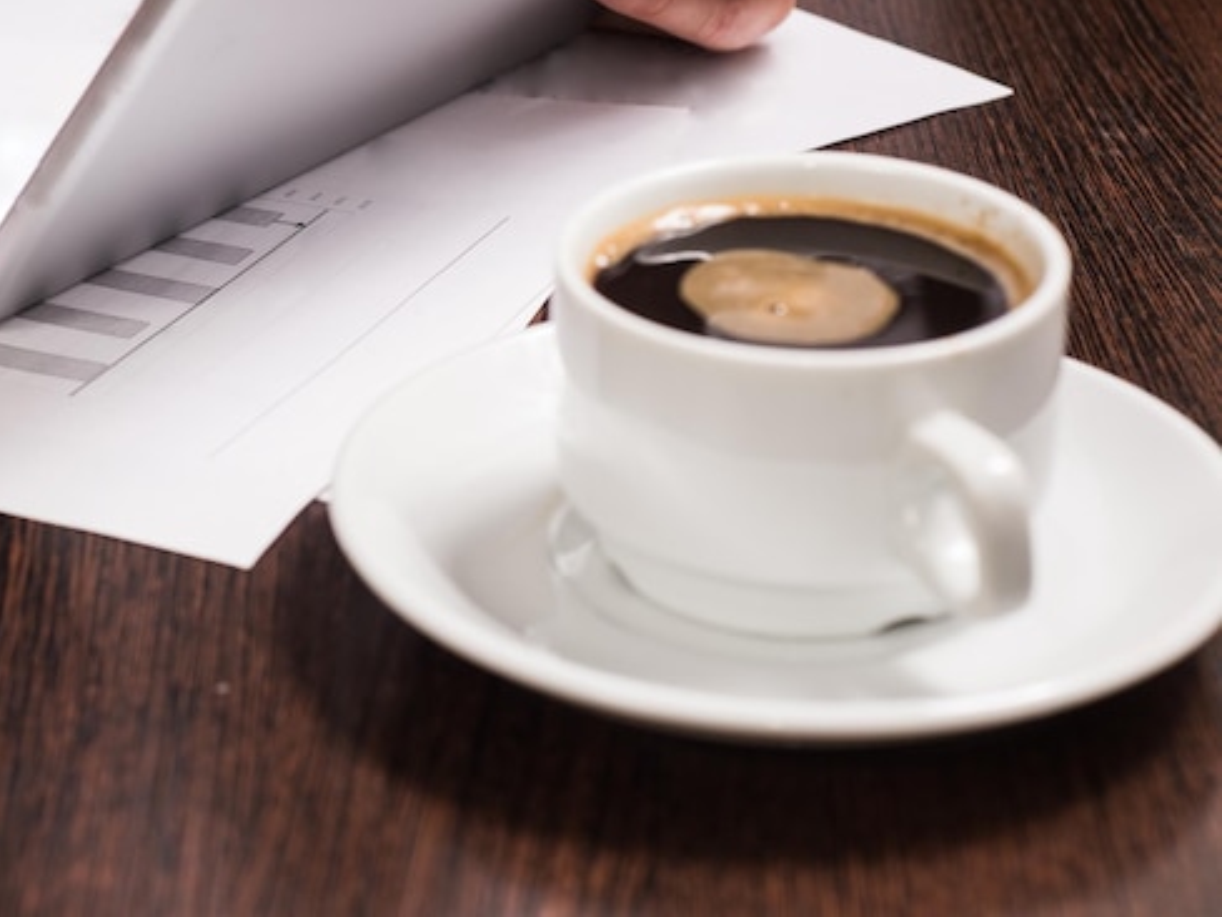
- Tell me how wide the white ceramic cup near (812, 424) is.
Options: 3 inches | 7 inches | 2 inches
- 3 inches
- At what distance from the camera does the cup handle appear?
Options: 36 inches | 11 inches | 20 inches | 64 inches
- 20 inches
